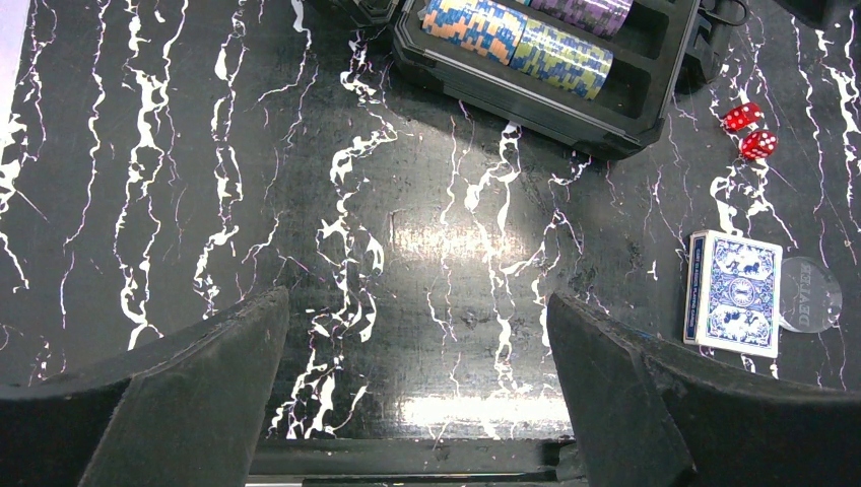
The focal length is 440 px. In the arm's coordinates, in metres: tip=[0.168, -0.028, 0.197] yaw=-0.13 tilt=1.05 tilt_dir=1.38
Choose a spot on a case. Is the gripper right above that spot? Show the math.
Case: pixel (611, 126)
Where the gripper would land: (393, 313)
Error right in the picture ≈ 0.153 m
Error up in the picture ≈ 0.133 m
Picture right, in the arm's axes = (cos(yaw), sin(yaw)) = (cos(-0.13), sin(-0.13)) = (0.992, -0.130)
Picture up, in the arm's axes = (-sin(yaw), cos(yaw)) = (0.130, 0.992)
Move = error right × picture right + error up × picture up = 0.153 × (0.992, -0.130) + 0.133 × (0.130, 0.992) = (0.169, 0.112) m
Goal = tip + move = (0.168, -0.028) + (0.169, 0.112) = (0.337, 0.084) m
Length of the move = √(0.169² + 0.112²) = 0.203 m
Lined up (within 0.02 m)? 0.203 ≥ 0.02, so no
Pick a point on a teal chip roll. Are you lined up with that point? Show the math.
Teal chip roll: pixel (554, 56)
Where the gripper would land: (393, 313)
Error right in the picture ≈ 0.106 m
Error up in the picture ≈ 0.175 m
Picture right, in the arm's axes = (cos(yaw), sin(yaw)) = (cos(-0.13), sin(-0.13)) = (0.992, -0.130)
Picture up, in the arm's axes = (-sin(yaw), cos(yaw)) = (0.130, 0.992)
Move = error right × picture right + error up × picture up = 0.106 × (0.992, -0.130) + 0.175 × (0.130, 0.992) = (0.128, 0.160) m
Goal = tip + move = (0.168, -0.028) + (0.128, 0.160) = (0.296, 0.132) m
Length of the move = √(0.128² + 0.160²) = 0.205 m
Lined up (within 0.02 m)? 0.205 ≥ 0.02, so no
